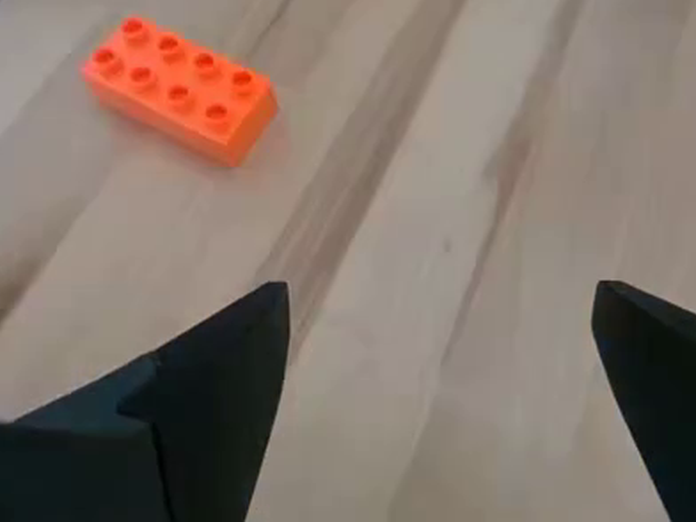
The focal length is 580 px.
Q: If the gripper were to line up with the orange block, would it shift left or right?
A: Left.
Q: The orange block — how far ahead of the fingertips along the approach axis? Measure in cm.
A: 11.1 centimeters.
